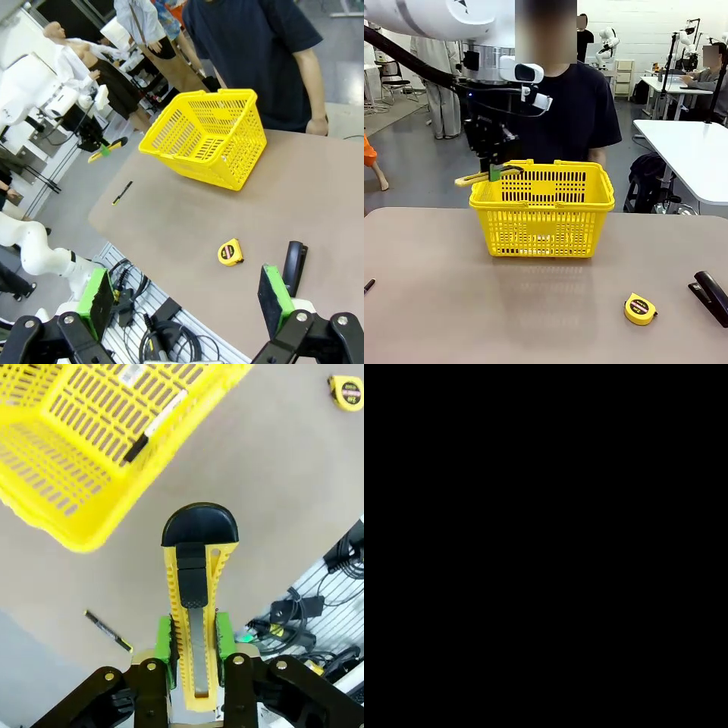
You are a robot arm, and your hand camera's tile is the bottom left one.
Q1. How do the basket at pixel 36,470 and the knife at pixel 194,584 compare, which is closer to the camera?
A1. knife

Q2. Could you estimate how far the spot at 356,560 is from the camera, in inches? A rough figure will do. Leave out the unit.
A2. 22

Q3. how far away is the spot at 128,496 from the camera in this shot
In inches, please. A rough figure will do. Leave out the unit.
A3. 9

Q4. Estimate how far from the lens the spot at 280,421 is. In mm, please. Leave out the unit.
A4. 374

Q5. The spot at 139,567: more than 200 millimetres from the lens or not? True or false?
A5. True

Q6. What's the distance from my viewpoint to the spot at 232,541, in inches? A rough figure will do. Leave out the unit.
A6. 5

